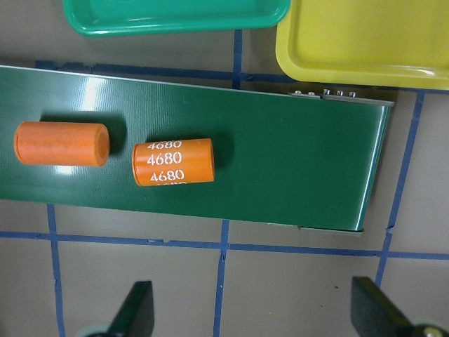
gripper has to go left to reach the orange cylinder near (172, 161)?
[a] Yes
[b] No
a
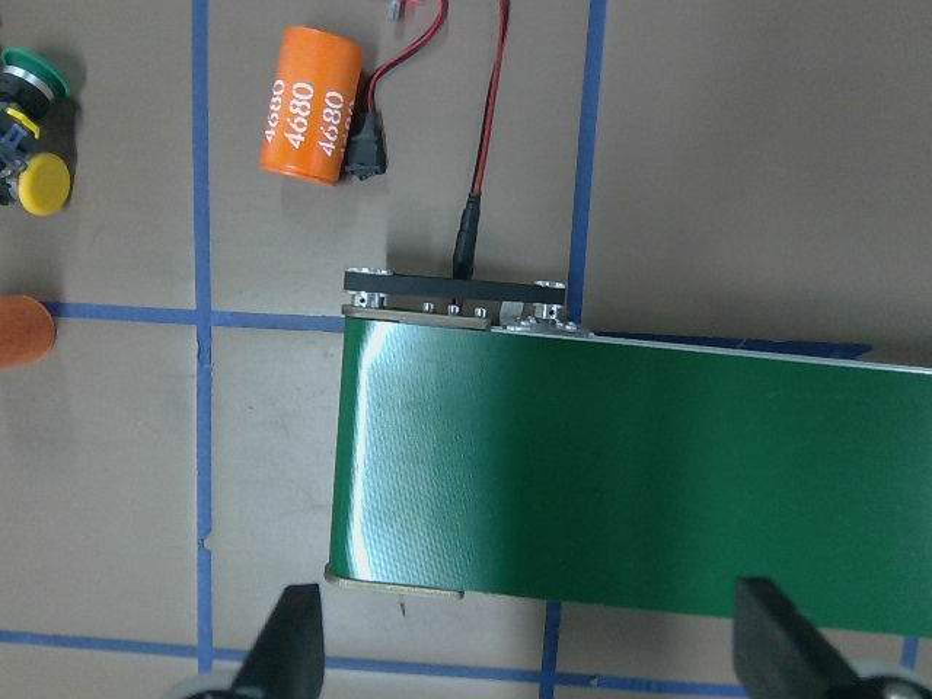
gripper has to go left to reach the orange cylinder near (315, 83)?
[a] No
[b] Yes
b
